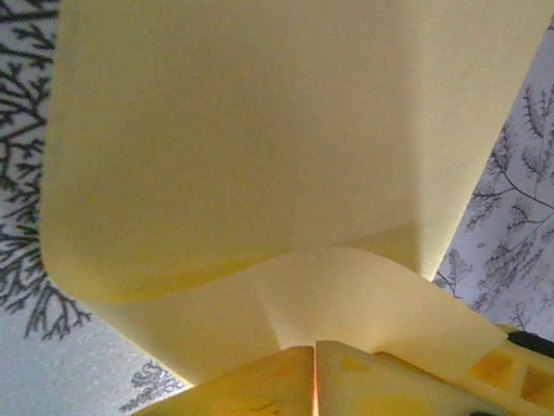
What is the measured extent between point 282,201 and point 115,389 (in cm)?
4.1

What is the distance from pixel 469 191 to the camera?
0.395 feet

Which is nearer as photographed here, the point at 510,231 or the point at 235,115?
the point at 235,115

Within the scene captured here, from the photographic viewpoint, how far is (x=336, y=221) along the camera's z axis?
9.3cm

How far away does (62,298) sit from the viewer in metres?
0.07

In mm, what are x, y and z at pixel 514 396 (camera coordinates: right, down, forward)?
(53, 42, 102)

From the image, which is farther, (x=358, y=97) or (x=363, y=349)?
(x=363, y=349)

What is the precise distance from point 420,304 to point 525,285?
101 millimetres

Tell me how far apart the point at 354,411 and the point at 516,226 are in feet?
0.38

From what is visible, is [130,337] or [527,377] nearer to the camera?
[130,337]

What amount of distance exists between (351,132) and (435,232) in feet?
0.15

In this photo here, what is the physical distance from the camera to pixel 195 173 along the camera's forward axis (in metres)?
0.07

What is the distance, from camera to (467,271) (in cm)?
14.6

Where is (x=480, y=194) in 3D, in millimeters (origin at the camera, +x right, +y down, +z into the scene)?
(58, -4, 129)

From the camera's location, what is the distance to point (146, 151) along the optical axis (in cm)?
6.3

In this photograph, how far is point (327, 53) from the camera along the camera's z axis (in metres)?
0.07

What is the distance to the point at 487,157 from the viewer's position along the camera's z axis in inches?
4.71
